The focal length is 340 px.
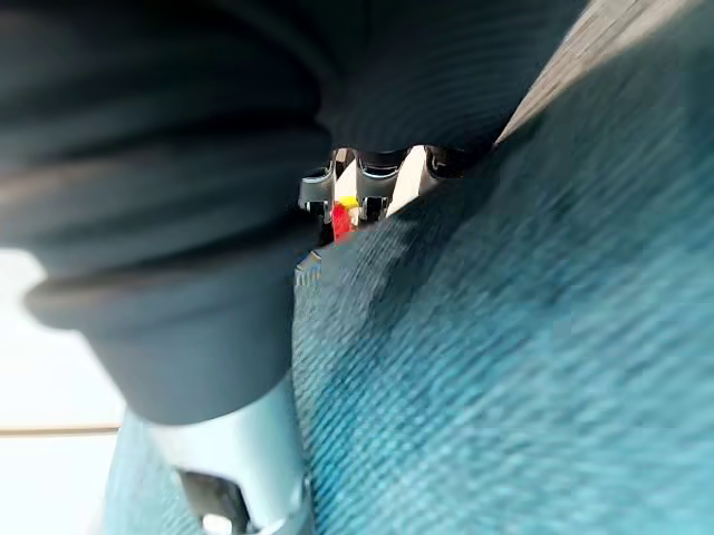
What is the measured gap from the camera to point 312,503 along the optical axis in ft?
0.286

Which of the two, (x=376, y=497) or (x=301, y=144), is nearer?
(x=301, y=144)

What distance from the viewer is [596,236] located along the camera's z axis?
0.071 m

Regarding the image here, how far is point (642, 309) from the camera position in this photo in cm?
6.2

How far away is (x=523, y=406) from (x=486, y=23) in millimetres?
77

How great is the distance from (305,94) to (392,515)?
0.095 meters

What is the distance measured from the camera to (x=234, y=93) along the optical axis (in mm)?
52

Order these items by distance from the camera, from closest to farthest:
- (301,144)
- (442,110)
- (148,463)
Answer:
(301,144) < (442,110) < (148,463)

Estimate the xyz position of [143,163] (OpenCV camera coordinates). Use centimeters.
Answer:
(-2.9, -1.7, 4.8)

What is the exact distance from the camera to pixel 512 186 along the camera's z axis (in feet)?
0.286

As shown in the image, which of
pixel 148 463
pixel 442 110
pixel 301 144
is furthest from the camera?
pixel 148 463

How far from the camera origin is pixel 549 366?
2.82 inches

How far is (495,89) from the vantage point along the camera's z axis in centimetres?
7.8

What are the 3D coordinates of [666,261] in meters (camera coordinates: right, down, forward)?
(0.058, -0.004, 0.061)

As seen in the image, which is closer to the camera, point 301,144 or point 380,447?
point 301,144

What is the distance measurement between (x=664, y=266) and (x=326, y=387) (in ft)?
0.286

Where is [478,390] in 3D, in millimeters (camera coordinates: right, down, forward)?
(31, 26, 81)

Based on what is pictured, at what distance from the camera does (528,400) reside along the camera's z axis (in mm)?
72

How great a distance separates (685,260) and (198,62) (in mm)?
86

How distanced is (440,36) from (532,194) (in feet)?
0.133

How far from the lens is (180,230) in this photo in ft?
0.178

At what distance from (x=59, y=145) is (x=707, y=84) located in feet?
0.355

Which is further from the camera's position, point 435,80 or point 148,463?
point 148,463
